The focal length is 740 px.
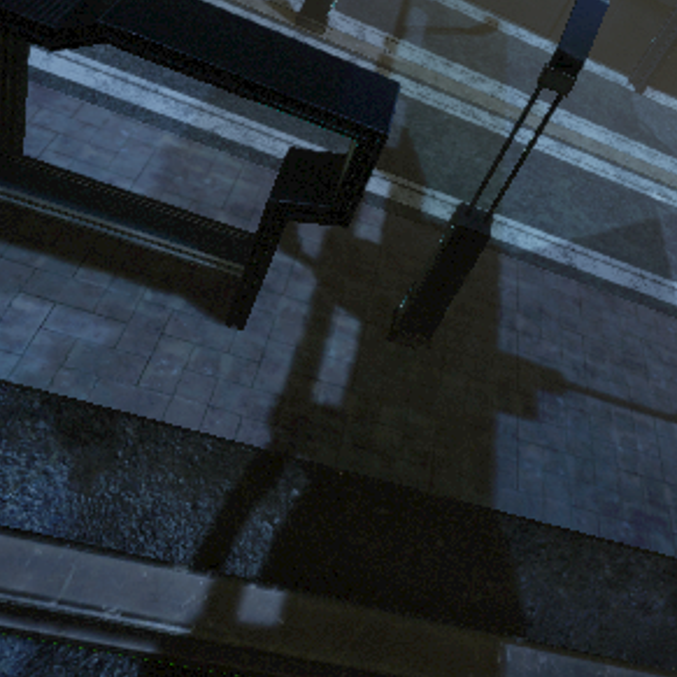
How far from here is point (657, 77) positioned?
772 inches

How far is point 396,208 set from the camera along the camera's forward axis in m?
13.0

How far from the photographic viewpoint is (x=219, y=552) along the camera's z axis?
968 cm

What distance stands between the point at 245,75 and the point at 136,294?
3828mm

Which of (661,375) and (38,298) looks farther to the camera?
(661,375)

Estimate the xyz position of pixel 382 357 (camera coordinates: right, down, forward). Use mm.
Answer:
(700, 226, 10906)

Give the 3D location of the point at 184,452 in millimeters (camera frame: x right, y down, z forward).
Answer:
(-1690, 1273, 9618)

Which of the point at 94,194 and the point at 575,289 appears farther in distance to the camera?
the point at 575,289

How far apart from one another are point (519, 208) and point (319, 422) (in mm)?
6624

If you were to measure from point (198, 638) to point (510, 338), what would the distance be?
609 centimetres

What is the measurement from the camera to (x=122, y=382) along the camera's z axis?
9.61 meters

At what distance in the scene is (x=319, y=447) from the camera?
9771mm

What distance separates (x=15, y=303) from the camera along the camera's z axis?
9.86 meters

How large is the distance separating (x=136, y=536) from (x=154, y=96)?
280 inches

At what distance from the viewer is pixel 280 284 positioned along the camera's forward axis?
36.7ft

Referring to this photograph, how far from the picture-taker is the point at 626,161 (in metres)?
16.6

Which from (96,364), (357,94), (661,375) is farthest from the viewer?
(661,375)

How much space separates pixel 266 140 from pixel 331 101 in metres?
5.48

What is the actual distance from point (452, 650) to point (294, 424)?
326 centimetres

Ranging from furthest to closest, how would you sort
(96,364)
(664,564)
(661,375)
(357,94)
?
(661,375) > (664,564) > (96,364) > (357,94)

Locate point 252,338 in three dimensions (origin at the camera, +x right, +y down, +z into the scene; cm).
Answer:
(-105, -6, 1048)

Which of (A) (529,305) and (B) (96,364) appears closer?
(B) (96,364)

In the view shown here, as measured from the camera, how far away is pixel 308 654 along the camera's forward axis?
8.68 m
